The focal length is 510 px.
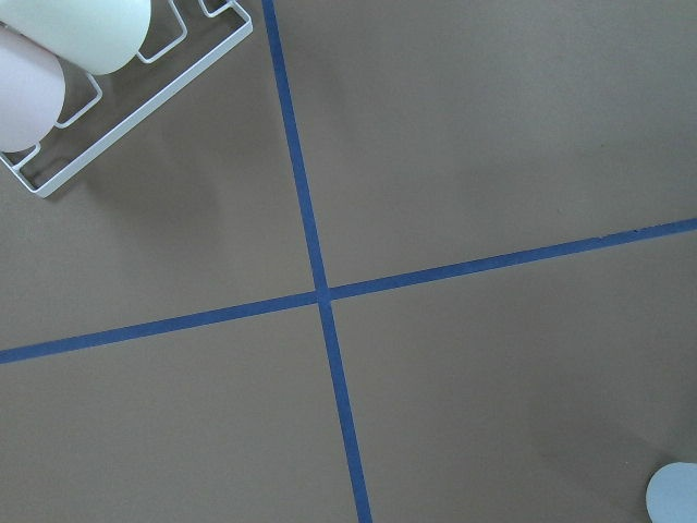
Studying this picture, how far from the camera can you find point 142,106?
410 millimetres

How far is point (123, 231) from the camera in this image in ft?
1.33

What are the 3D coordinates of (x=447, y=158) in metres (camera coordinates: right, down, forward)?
(0.082, -0.089, 0.425)

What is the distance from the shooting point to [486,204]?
1.379ft

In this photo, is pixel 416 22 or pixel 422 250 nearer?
pixel 422 250

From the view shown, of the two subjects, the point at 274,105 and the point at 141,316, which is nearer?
the point at 141,316

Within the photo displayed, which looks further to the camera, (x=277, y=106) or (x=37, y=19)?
(x=277, y=106)

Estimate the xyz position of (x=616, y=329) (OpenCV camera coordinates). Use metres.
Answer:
(0.216, 0.052, 0.408)

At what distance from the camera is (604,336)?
1.335 ft

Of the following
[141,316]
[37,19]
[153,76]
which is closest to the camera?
[37,19]

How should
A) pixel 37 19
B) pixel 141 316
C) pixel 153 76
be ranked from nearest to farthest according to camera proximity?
1. pixel 37 19
2. pixel 141 316
3. pixel 153 76

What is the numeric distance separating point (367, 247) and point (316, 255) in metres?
0.04

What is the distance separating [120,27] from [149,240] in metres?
0.16

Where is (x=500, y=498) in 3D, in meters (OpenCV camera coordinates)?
(0.115, 0.178, 0.384)

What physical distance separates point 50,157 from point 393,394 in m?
0.34

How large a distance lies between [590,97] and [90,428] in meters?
0.49

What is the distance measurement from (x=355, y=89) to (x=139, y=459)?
13.41 inches

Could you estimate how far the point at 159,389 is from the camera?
0.39 meters

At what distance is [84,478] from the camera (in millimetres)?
376

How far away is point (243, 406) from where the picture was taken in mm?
388

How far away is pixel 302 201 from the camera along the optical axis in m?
0.41

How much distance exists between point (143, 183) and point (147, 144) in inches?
1.32

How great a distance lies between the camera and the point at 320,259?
1.337 ft
